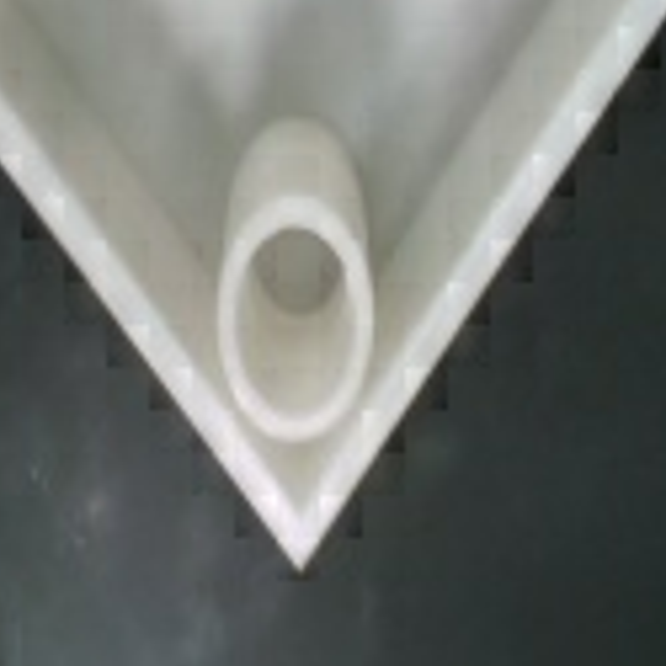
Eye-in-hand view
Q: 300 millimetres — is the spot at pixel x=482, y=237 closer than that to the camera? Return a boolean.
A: True
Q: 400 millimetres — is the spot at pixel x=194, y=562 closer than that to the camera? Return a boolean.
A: True
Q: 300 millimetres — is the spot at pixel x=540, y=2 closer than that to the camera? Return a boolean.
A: True
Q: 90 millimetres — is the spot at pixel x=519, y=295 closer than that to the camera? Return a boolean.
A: False
